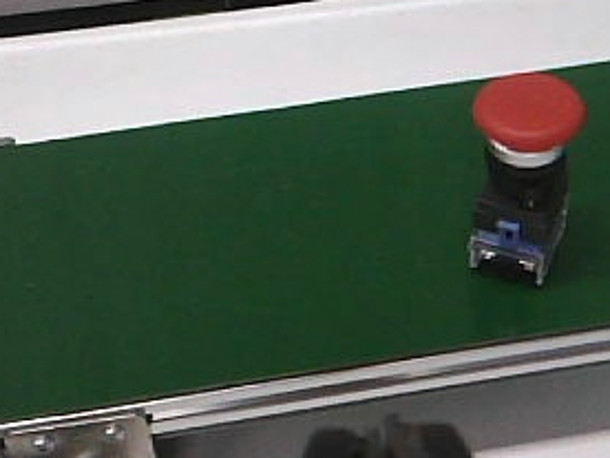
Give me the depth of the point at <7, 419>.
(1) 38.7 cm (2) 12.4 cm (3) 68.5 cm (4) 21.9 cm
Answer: (1)
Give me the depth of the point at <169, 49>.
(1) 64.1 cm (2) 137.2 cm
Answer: (1)
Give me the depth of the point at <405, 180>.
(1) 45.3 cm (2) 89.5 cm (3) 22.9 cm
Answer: (1)
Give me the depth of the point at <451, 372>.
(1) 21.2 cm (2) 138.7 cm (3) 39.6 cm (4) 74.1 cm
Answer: (3)
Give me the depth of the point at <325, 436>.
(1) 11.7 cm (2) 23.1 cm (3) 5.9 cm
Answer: (1)
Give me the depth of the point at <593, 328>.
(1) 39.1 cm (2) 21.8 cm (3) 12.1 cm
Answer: (1)
